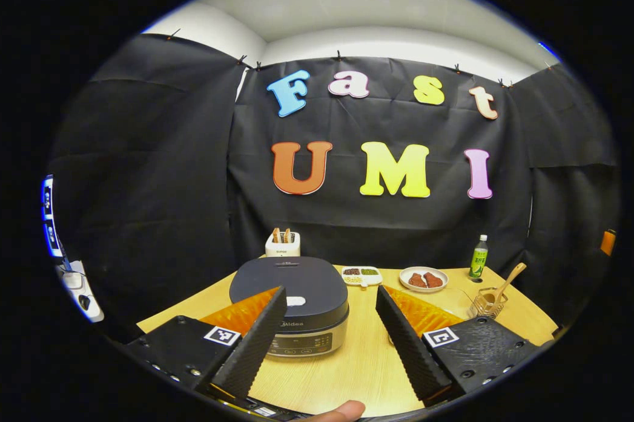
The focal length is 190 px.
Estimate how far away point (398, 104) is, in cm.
84.8
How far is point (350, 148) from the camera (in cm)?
89.5
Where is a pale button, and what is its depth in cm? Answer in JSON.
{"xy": [295, 301], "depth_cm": 24.8}
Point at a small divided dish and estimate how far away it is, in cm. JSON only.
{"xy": [361, 275], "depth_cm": 69.9}
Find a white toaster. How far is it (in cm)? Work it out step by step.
Pixel: (284, 247)
Edge pixels: (264, 244), (300, 244)
Size in the image = 300 − 264 = 36 px
Actual size ≈ 12.4 cm
Distance = focal length × actual size / size in the image = 190 × 12.4 / 36 = 65.4 cm
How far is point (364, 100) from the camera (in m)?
0.86
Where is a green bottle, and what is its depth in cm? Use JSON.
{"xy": [478, 257], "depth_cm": 59.1}
